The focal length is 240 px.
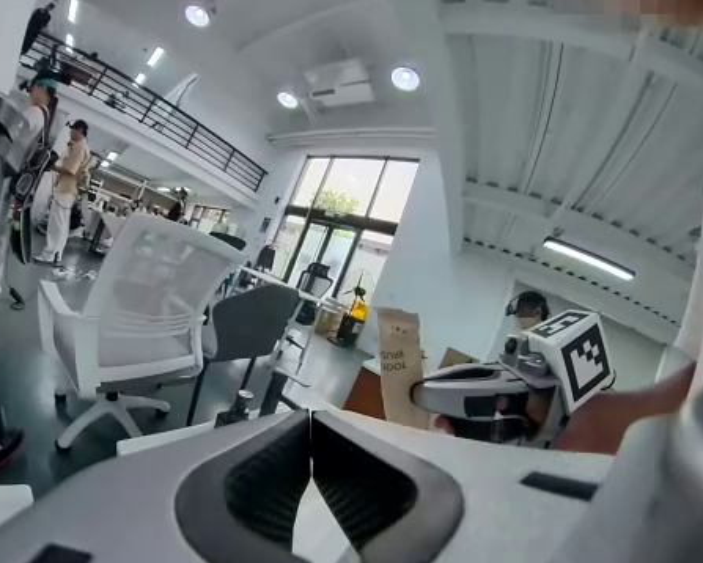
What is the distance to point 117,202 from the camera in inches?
124.02

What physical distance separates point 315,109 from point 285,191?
7.138ft

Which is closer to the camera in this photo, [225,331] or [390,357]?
[390,357]

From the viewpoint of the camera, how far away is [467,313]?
397.6 centimetres

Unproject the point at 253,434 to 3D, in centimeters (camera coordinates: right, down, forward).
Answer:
(-3.2, 5.3, 6.8)

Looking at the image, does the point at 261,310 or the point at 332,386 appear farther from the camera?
the point at 332,386

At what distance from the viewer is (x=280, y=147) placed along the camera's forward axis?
607.8 cm

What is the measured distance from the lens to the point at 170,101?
3388mm

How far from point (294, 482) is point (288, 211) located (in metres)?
6.32

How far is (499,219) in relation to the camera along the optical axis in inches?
118.35

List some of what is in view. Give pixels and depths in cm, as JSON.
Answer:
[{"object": "white chair", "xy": [153, 312], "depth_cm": 55.8}]

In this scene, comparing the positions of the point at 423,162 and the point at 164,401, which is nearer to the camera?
the point at 164,401

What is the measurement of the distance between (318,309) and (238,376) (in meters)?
1.12

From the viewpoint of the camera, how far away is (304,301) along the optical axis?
91.01 inches

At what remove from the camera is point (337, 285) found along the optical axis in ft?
16.71

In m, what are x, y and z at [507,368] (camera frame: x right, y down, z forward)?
(0.163, 0.086, 0.222)

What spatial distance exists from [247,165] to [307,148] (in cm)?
165.5

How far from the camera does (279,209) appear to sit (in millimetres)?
5738
